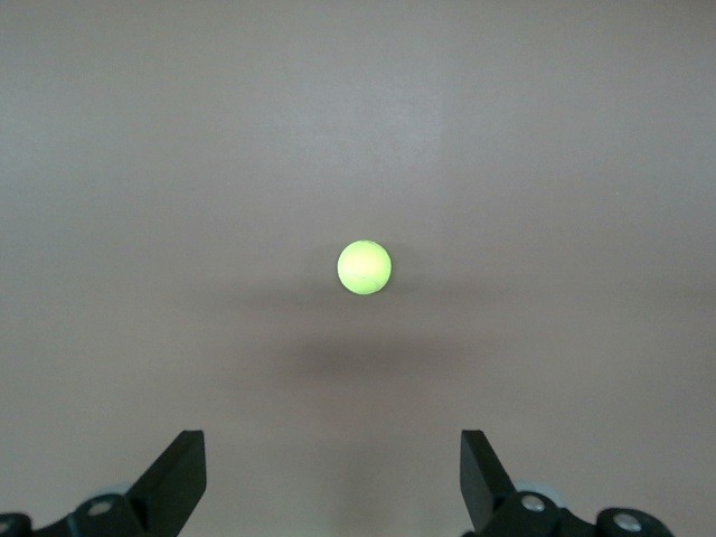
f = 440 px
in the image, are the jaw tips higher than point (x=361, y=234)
no
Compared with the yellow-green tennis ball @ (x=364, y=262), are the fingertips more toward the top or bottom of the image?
bottom
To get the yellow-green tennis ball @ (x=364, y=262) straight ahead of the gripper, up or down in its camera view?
up
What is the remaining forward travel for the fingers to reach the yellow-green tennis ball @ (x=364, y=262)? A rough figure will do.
35 cm
